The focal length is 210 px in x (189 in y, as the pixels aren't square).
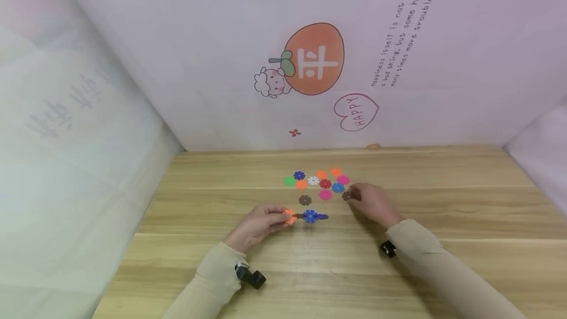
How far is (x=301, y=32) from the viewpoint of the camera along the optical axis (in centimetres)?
39.0

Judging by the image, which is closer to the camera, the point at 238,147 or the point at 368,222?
the point at 368,222

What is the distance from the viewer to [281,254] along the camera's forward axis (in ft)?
1.529

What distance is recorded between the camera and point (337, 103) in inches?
20.69

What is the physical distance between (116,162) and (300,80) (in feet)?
1.494

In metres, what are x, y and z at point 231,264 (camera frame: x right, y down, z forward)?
(-0.083, 0.207, 0.373)

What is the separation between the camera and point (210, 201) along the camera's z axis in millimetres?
576

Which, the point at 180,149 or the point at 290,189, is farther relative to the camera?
the point at 180,149

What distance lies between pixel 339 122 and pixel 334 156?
127 millimetres

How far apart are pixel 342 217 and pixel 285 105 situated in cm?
34.2

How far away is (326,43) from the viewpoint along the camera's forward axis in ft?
1.319

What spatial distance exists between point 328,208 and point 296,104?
305mm

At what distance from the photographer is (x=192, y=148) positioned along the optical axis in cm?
72.3

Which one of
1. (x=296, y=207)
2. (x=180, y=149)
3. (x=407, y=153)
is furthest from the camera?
(x=180, y=149)

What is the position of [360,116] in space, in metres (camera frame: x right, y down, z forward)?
(0.218, -0.126, 0.560)

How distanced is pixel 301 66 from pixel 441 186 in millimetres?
513

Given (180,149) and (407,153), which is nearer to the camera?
(407,153)

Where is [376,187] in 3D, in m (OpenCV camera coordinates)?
(0.214, 0.069, 0.460)

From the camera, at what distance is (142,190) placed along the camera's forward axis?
555mm

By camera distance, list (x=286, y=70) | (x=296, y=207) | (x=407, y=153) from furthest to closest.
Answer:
(x=407, y=153)
(x=296, y=207)
(x=286, y=70)

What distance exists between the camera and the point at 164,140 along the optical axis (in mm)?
639

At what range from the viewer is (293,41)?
1.332ft

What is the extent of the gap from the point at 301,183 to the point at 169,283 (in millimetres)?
393
